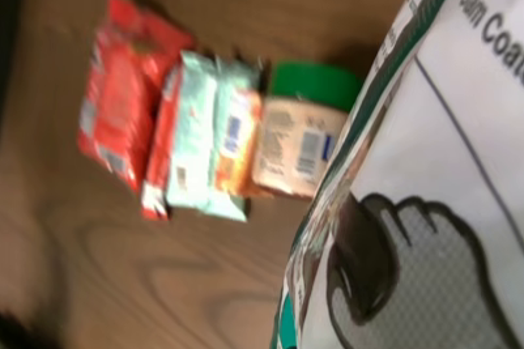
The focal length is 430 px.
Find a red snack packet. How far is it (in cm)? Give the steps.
Pixel: (154, 208)
Endpoints: (153, 219), (168, 77)
Span in pixels = √((168 − 153)² + (219 − 77)²) = 143 px
True span ≈ 13.4 cm
Depth = focal length × true span / span in pixels = 430 × 13.4 / 143 = 40.3 cm
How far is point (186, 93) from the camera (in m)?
0.360
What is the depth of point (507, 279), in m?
0.062
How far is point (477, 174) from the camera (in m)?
0.070
